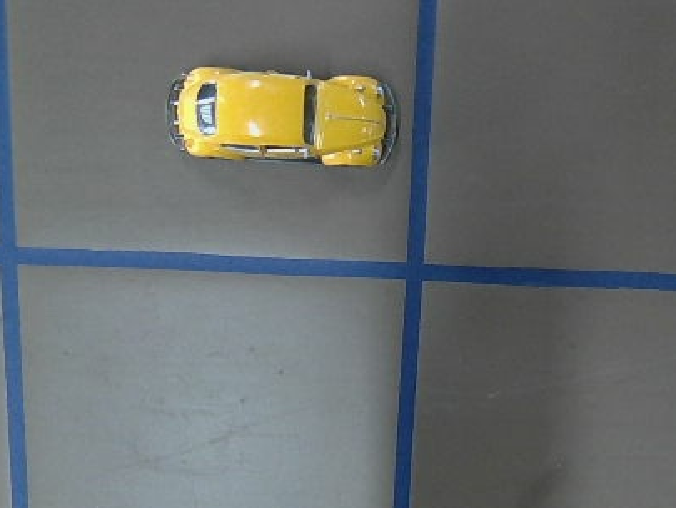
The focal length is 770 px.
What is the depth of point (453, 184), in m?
0.46
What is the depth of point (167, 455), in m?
0.49
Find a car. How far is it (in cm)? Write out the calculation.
Pixel: (236, 114)
Edge pixels: (279, 159), (284, 74)
Size in the image = sqrt((284 - 279)**2 + (159 - 74)**2) = 85 px
True size ~ 4.4 cm
Depth = focal length * true size / size in the image = 770 * 4.4 / 85 = 39.9 cm
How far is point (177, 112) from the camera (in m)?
0.43
